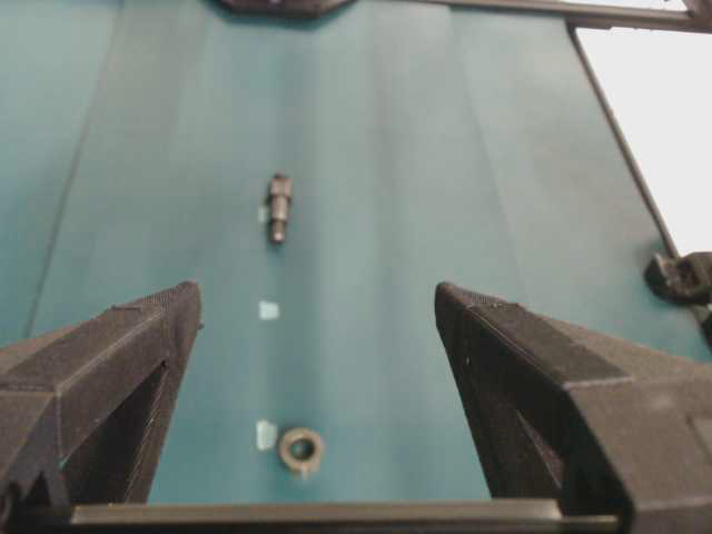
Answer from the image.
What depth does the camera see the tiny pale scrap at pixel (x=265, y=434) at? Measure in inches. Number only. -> 15.8
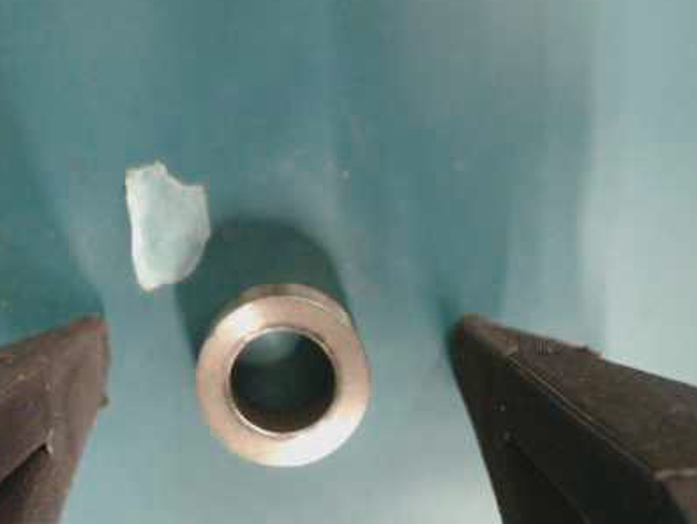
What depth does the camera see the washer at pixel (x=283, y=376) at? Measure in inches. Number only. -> 6.5
